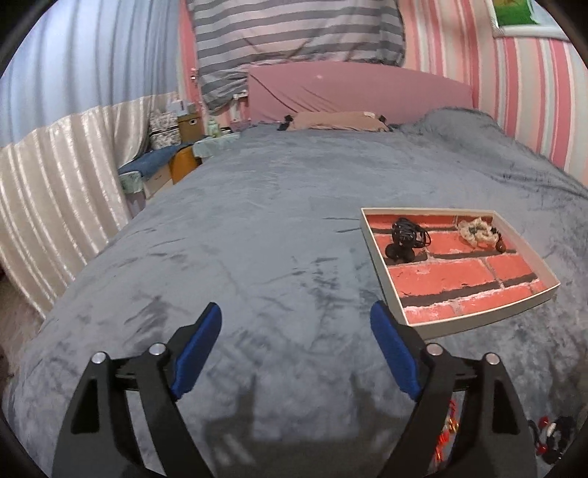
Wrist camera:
<question>Please identify which of pixel (275, 378) and pixel (147, 73) is nearest the camera.</question>
<answer>The closer one is pixel (275, 378).</answer>
<question>Tell me which of pixel (355, 312) and pixel (451, 177) is more distant from the lens.</question>
<answer>Probably pixel (451, 177).</answer>
<question>I want to know how far pixel (350, 208) is from pixel (203, 381).</question>
<answer>Estimated: 0.393 meters.</answer>
<question>Which is closer to the camera if you compare pixel (328, 55) and pixel (203, 381)?</question>
<answer>Pixel (203, 381) is the nearer one.</answer>
<question>I'm wondering how far pixel (328, 55) is from pixel (147, 73).</question>
<answer>The distance is about 1.513 meters.</answer>
